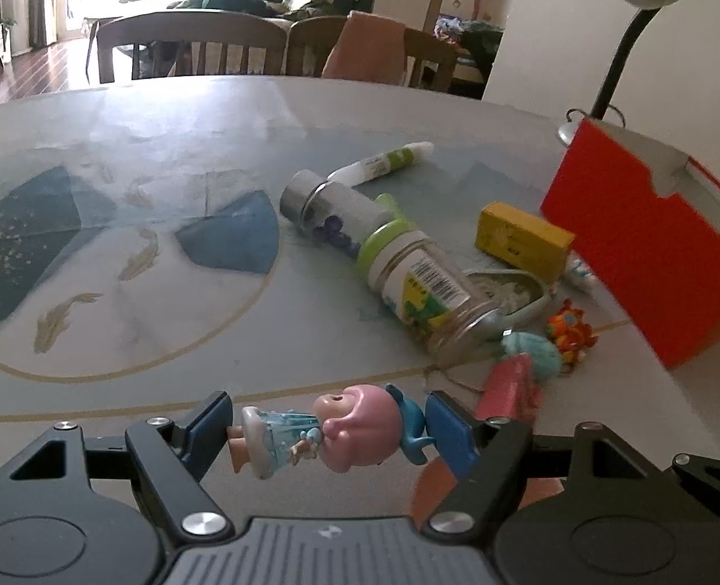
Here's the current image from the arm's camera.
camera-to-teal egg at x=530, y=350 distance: 219 mm
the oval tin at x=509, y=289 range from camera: 262 mm
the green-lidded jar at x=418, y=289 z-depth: 213 mm
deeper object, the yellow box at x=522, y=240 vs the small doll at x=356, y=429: The yellow box
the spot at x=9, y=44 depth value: 2439 mm
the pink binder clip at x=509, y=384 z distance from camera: 196 mm
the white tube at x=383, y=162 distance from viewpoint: 347 mm
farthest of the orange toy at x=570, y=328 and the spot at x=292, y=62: The spot at x=292, y=62
